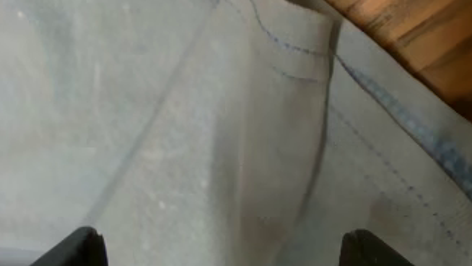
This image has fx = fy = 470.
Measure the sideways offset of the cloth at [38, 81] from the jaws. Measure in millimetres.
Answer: Looks like 70 millimetres to the left.
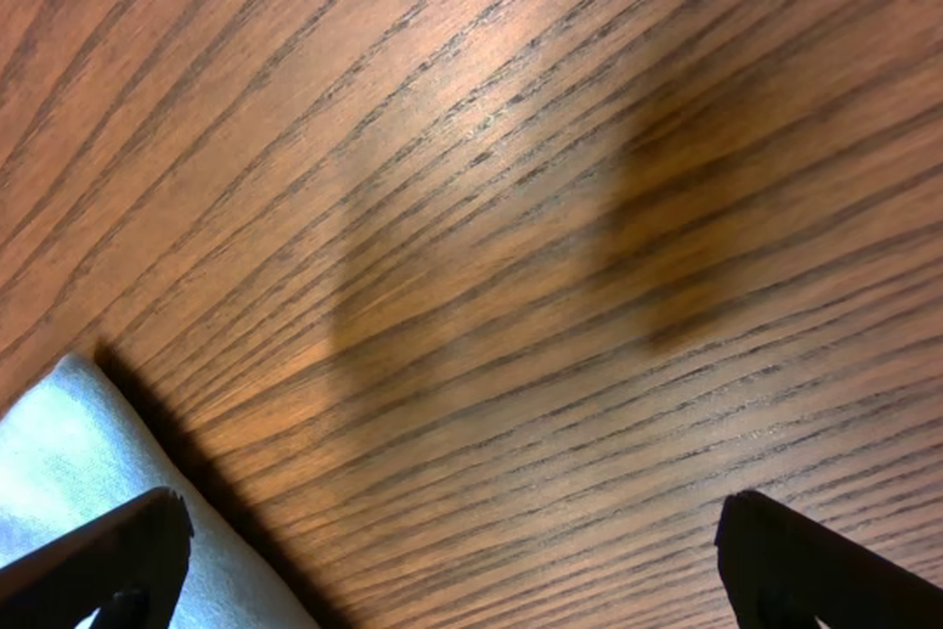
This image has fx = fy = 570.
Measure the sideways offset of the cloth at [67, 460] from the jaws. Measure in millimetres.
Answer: Looks like 102 millimetres to the left.
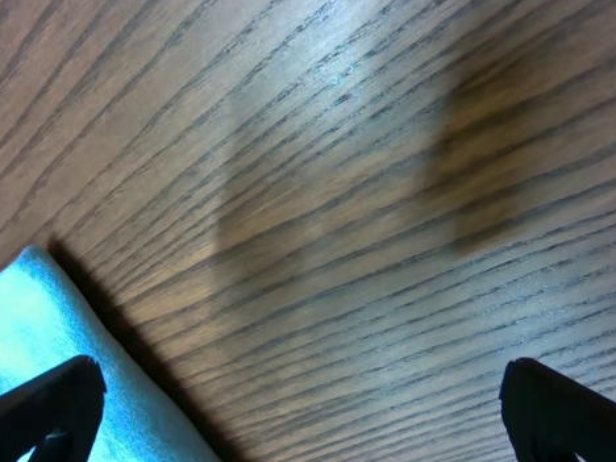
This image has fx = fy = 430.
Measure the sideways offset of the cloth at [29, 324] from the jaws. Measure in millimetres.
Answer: Looks like 95 millimetres to the left.
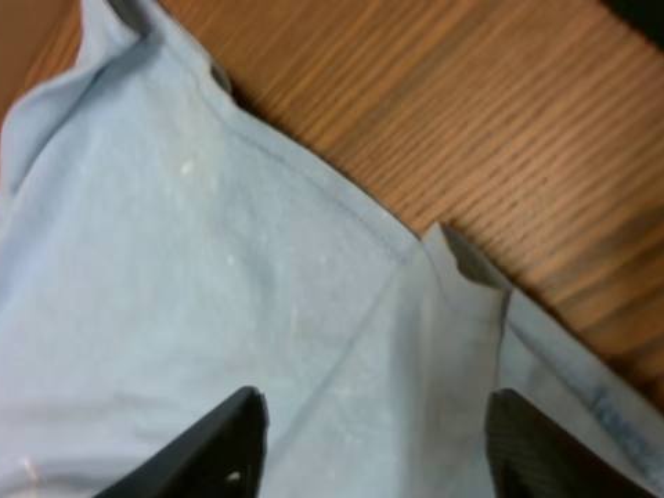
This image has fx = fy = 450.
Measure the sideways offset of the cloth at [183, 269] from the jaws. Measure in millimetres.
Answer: Looks like 89 millimetres to the left.
